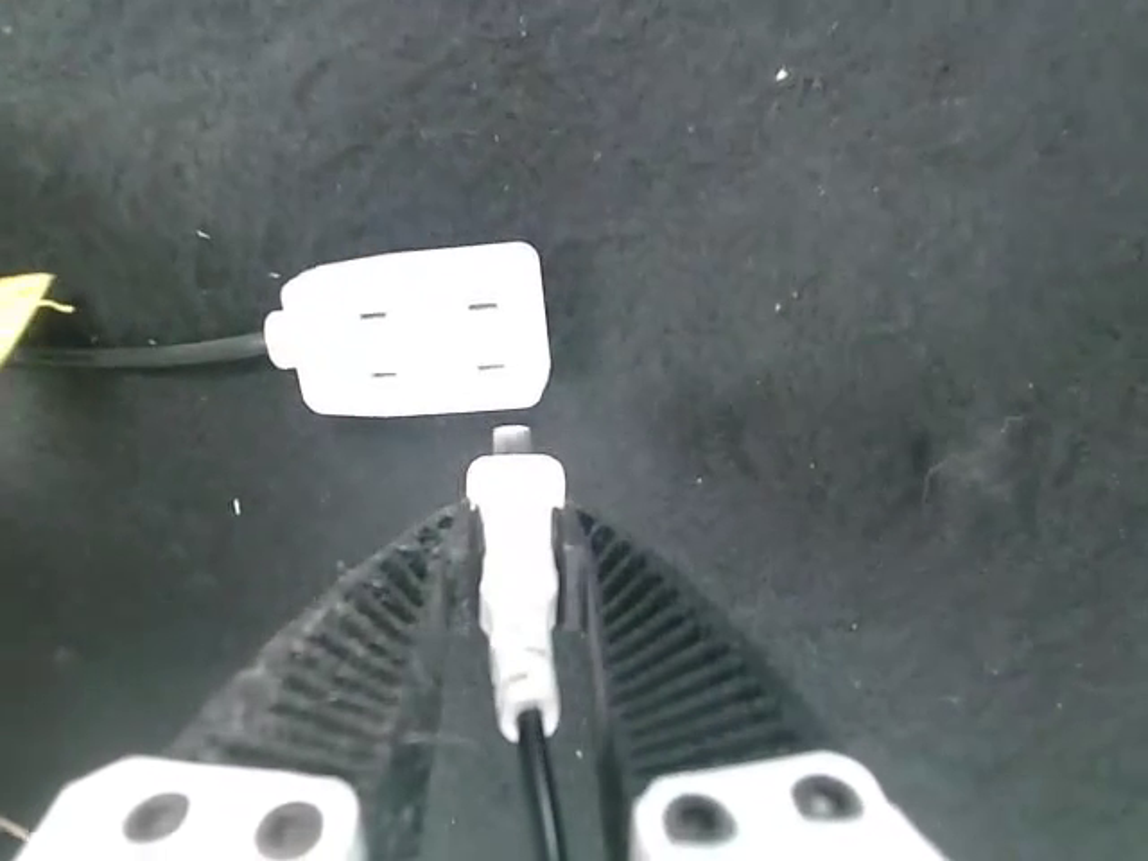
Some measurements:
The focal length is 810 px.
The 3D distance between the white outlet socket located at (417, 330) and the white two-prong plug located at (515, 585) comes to 5.8 centimeters.
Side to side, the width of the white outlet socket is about 3.1 centimeters.
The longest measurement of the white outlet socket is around 5.5 centimeters.
